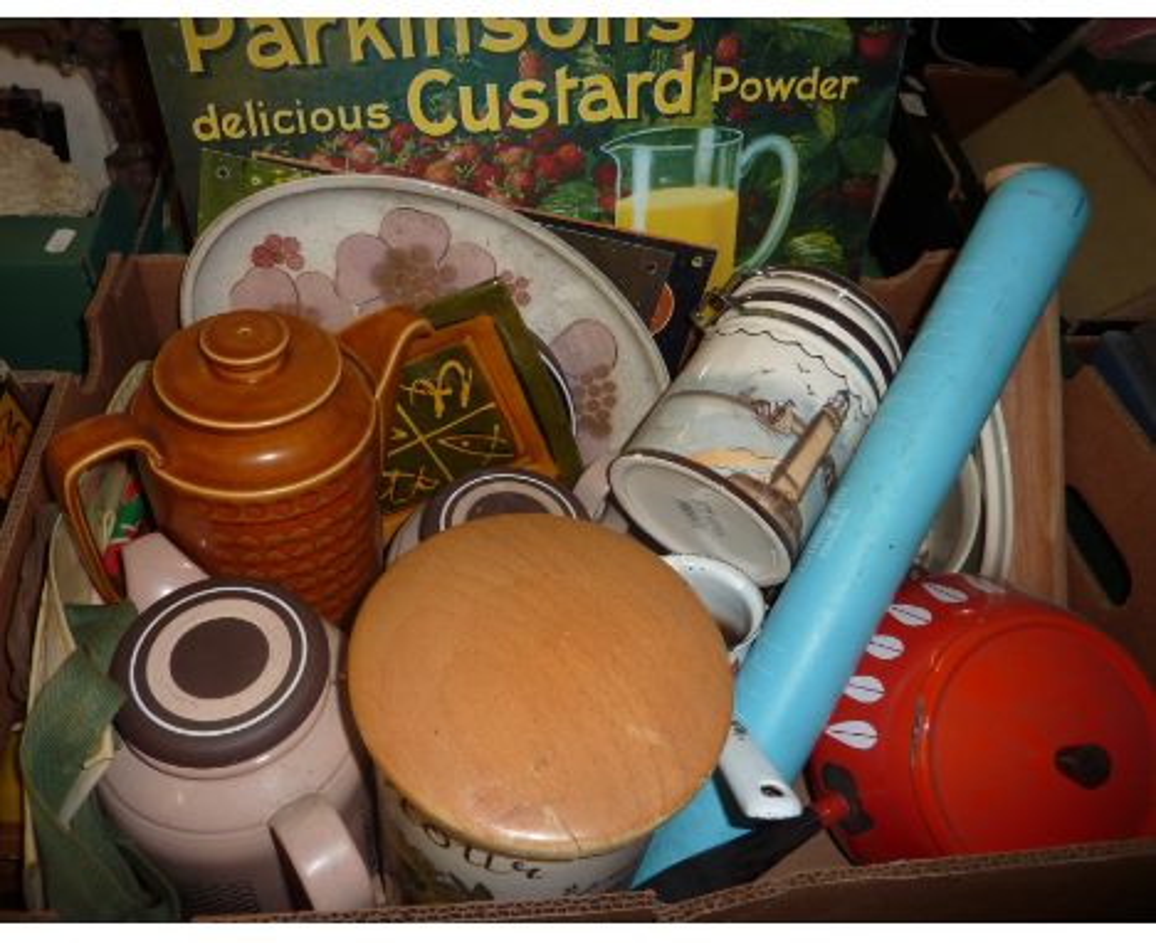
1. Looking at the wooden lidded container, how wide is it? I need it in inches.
Approx. 5.2 inches
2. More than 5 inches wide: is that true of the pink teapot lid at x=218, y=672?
No
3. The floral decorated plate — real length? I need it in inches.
Approx. 9.2 inches
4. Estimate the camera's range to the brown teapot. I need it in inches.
Approx. 23.1 inches
